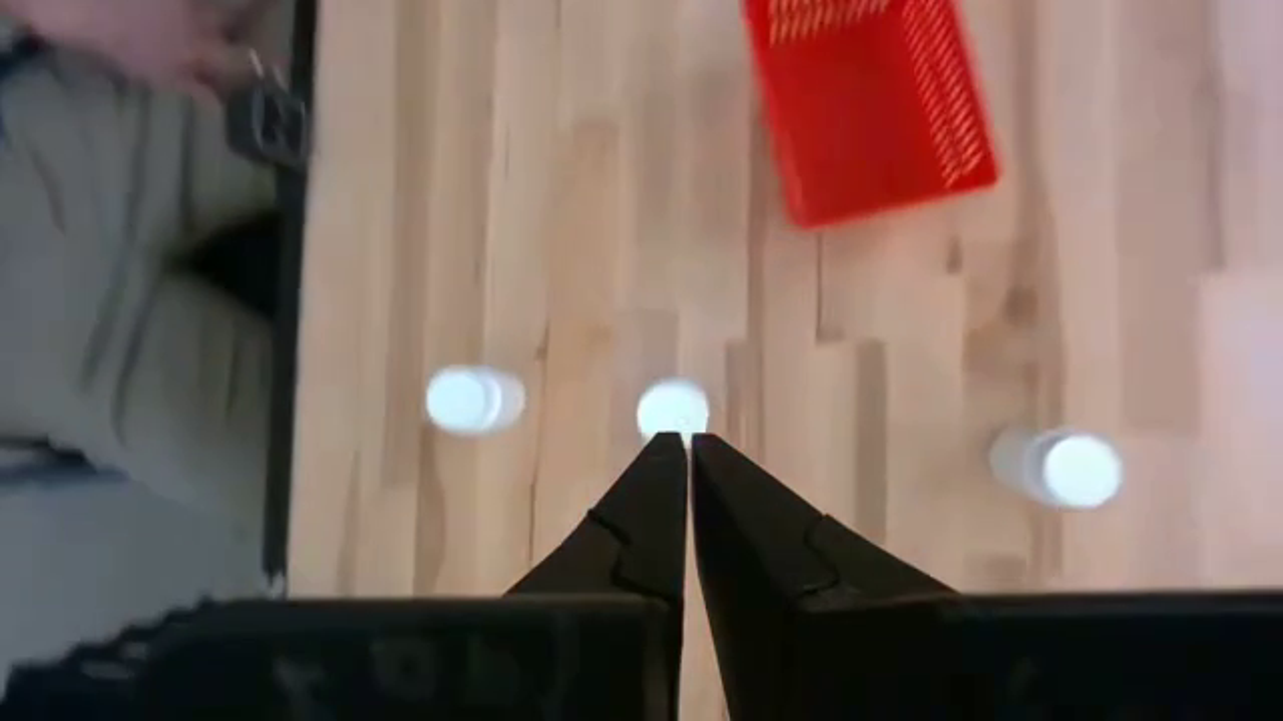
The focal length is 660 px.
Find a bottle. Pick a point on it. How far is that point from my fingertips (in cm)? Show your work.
Where the fingertips would meet: at (702, 468), depth ≈ 10.9 cm
Bottle: at (474, 399), depth ≈ 37.2 cm
Forward = object depth - fingertip depth = 37.2 - 10.9 = 26.3 cm
Right of the fingertips ≈ -10.4 cm
Down from the fingertips ≈ 0.6 cm
Straight-line distance = sqrt(forward^2 + right^2 + down^2) = sqrt(26.3^2 + (-10.4)^2 + 0.6^2) = 28.3 cm
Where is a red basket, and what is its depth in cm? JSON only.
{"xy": [879, 129], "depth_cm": 40.7}
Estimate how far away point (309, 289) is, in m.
0.477
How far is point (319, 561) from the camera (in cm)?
48.4
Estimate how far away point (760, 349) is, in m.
0.417
